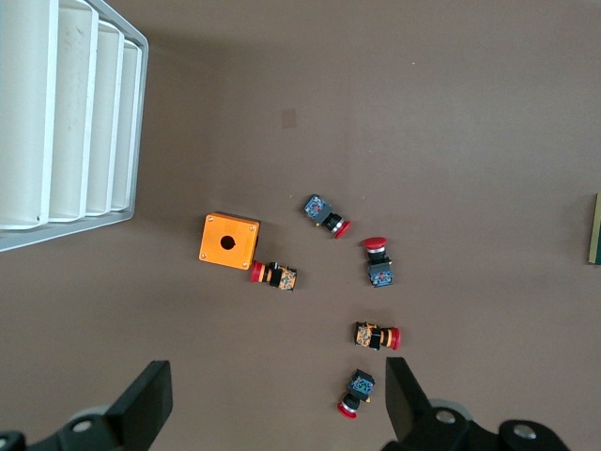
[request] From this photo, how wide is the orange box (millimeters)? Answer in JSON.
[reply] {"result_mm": 80}
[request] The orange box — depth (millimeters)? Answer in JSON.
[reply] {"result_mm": 557}
